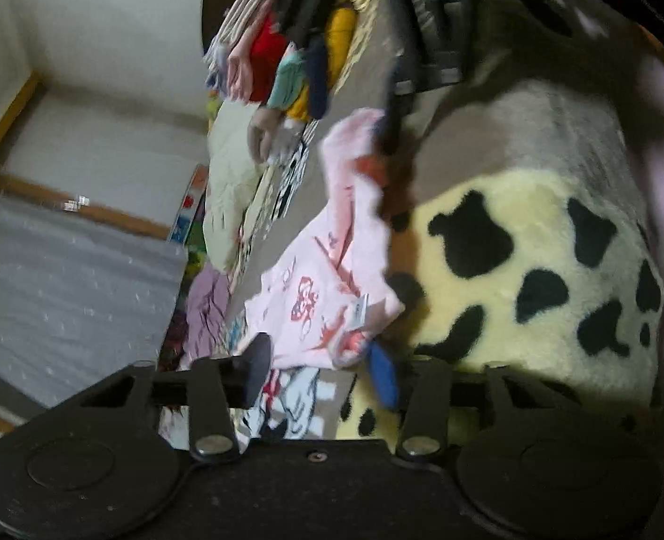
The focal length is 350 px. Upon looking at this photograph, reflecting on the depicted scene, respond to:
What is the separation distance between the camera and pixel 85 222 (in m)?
1.646

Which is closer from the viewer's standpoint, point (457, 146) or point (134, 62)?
point (457, 146)

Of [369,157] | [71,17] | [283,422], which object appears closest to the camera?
[369,157]

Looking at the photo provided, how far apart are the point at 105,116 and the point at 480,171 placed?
8.259ft

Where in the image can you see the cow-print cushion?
[528,278]

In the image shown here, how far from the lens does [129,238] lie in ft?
5.655

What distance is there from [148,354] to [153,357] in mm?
31

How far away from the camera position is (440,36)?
131 mm

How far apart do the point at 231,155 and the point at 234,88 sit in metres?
0.569

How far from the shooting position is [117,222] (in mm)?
1756

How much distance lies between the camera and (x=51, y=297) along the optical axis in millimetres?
1472

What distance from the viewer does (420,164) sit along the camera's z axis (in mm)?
180

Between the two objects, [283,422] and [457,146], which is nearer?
[457,146]

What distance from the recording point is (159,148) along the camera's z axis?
6.355 feet

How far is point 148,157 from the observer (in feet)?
6.238

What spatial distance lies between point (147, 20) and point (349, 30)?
4.647 ft

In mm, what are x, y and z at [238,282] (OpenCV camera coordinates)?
(-333, 46, 1224)

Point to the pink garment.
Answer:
[316,301]

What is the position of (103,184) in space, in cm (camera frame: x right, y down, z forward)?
(-138.5, -51.3, 176.4)
